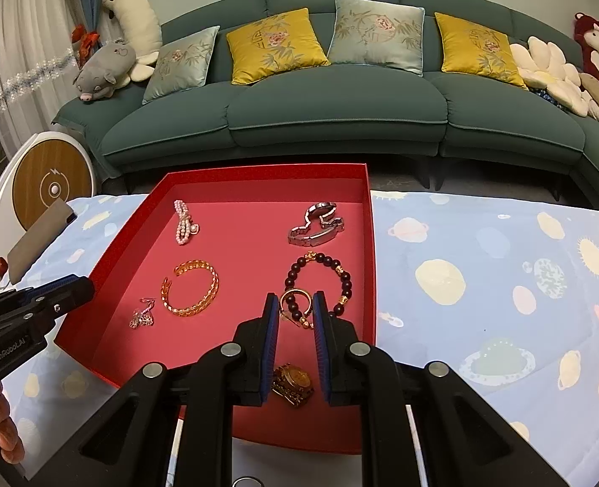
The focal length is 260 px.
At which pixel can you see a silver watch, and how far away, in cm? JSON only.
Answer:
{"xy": [316, 227], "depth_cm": 25.8}

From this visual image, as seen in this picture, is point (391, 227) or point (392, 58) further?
point (392, 58)

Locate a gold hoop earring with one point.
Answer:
(294, 301)

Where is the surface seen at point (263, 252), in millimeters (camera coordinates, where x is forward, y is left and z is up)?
(245, 34, -8)

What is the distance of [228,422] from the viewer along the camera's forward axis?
0.172ft

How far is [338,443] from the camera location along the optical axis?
0.124 meters

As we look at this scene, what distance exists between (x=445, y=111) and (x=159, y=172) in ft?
4.607

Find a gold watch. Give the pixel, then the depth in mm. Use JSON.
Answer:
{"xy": [292, 383], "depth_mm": 143}

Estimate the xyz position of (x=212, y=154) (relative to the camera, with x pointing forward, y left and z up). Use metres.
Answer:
(0.883, 0.323, 0.326)

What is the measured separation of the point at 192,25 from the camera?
1013mm

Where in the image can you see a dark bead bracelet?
[320,273]

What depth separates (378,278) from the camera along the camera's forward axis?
0.686 feet

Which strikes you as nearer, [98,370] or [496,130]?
[98,370]

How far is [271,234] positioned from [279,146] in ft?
2.073

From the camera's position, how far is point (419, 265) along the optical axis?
0.211 meters

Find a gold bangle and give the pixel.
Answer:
[191, 288]

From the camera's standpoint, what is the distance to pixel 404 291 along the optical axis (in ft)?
0.645

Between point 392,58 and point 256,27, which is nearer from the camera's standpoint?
point 392,58

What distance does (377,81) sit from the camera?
0.698 m

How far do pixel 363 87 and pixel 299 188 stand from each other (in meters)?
0.622

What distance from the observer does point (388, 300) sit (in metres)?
0.194

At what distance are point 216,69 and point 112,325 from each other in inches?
50.29

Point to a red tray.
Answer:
(366, 229)
